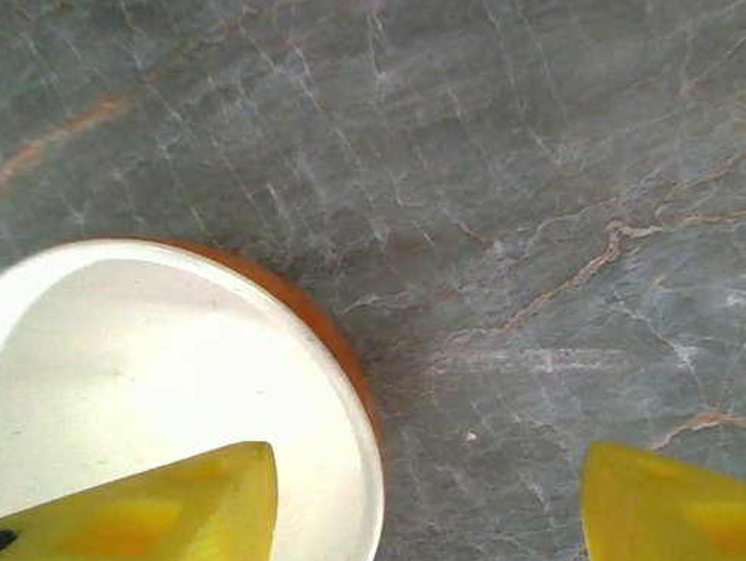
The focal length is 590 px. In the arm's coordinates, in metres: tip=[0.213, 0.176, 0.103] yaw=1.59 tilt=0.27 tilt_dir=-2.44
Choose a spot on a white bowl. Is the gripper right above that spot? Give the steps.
White bowl: at (108, 360)
Where the gripper would land: (479, 294)
Gap right in the image: about -0.113 m
Gap up in the image: about -0.022 m
Image right, in the arm's axes = (cos(yaw), sin(yaw)) = (cos(1.59), sin(1.59)) = (-0.019, 1.000)
Image up, in the arm's axes = (-sin(yaw), cos(yaw)) = (-1.000, -0.019)
Move = gap right * image right + gap up * image up = -0.113 * (-0.019, 1.000) + (-0.022) * (-1.000, -0.019) = (0.024, -0.113) m
Goal = tip + move = (0.213, 0.176) + (0.024, -0.113) = (0.237, 0.063) m
Length of the move = sqrt(0.024^2 + (-0.113)^2) = 0.116 m
Lined up (within 0.02 m)? 0.116 >= 0.02, so no
